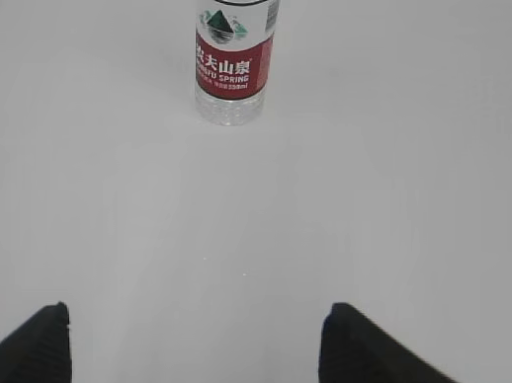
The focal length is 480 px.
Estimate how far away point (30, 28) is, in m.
0.497
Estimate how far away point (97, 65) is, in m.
0.470
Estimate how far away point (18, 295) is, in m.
0.341
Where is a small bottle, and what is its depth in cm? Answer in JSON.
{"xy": [233, 30], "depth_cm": 34.4}
